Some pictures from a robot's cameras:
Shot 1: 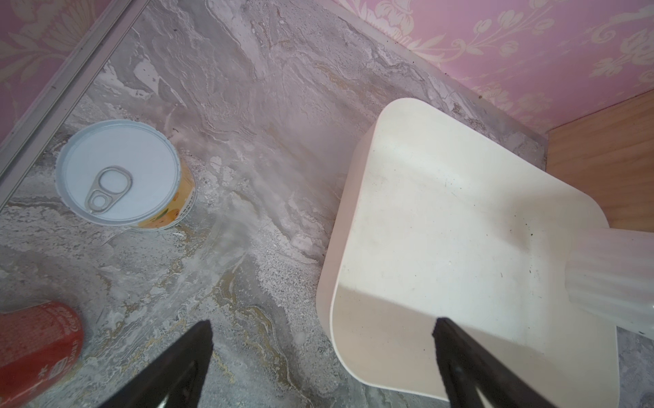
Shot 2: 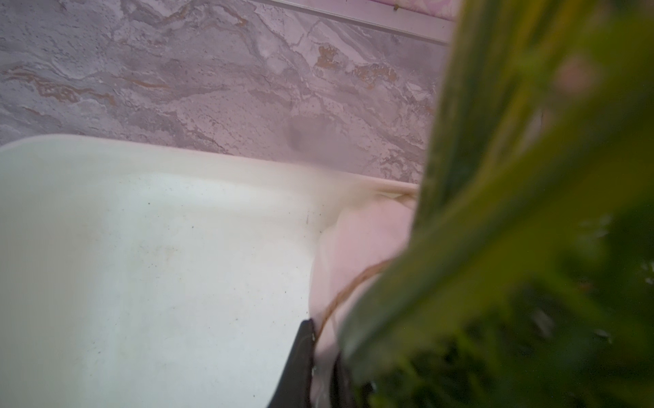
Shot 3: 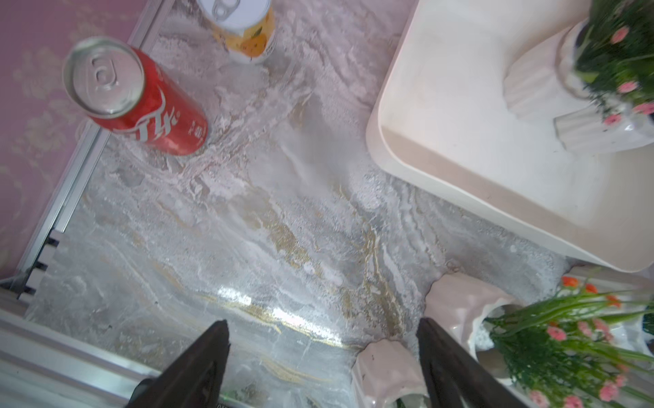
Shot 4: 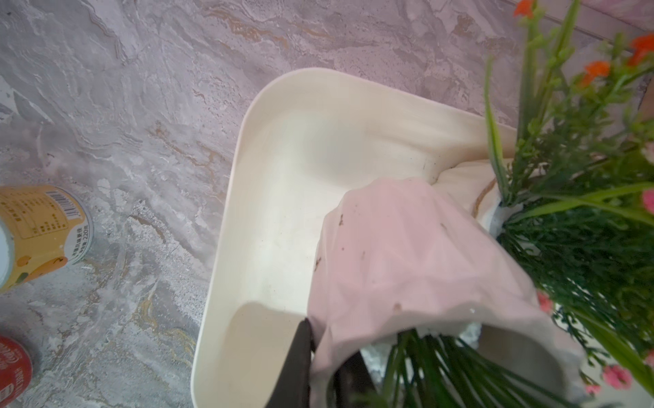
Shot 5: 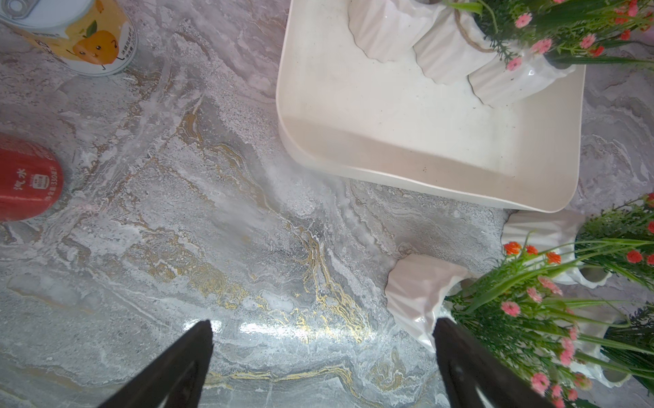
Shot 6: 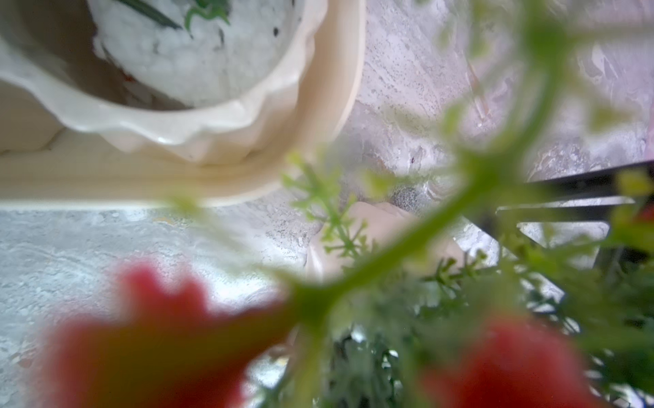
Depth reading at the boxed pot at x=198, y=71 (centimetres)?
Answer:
~7.2 cm
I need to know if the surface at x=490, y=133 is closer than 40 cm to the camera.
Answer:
yes
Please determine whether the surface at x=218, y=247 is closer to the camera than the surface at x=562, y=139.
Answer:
yes
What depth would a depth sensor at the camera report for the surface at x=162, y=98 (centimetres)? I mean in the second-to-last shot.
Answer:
~23.0 cm
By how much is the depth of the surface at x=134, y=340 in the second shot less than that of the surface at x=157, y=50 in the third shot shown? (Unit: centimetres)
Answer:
11.0 cm
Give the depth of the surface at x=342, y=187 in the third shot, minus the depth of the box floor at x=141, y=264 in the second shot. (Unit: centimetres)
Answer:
13.0 cm
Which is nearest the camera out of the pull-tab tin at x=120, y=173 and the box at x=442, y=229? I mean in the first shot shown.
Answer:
the pull-tab tin
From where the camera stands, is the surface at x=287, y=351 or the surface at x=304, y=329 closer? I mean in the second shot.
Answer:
the surface at x=304, y=329
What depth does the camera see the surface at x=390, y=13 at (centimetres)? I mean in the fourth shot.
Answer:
~21.2 cm
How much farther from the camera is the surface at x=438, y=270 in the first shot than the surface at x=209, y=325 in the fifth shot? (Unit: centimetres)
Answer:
20.7 cm
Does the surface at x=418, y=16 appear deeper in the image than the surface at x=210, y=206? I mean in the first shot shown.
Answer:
yes
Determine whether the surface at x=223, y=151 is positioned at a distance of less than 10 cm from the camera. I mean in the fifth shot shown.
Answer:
no
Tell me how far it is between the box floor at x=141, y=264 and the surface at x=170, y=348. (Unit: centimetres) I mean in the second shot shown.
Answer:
~6.2 cm
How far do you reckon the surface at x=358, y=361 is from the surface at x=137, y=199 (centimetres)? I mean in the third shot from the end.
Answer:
~24.0 cm
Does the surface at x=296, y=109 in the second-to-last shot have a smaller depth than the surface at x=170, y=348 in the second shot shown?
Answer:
no
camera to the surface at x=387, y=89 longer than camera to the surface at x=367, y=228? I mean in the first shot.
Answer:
yes
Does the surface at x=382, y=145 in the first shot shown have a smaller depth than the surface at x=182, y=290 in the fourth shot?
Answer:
no
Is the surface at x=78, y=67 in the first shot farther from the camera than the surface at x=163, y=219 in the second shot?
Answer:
yes
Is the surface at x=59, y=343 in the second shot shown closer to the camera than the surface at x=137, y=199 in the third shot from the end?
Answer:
yes
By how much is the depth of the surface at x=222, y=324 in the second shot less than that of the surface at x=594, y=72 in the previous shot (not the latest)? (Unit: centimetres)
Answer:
23.4 cm
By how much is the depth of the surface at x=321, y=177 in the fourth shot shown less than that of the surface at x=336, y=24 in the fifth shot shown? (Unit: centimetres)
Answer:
5.8 cm
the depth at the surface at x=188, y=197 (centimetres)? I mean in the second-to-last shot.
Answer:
~23.4 cm
